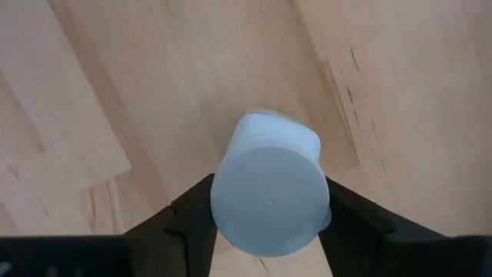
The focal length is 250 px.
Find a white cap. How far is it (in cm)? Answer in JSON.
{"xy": [270, 195], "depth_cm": 7.8}
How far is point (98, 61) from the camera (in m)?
0.154
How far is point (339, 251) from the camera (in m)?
0.079
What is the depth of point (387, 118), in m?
0.161
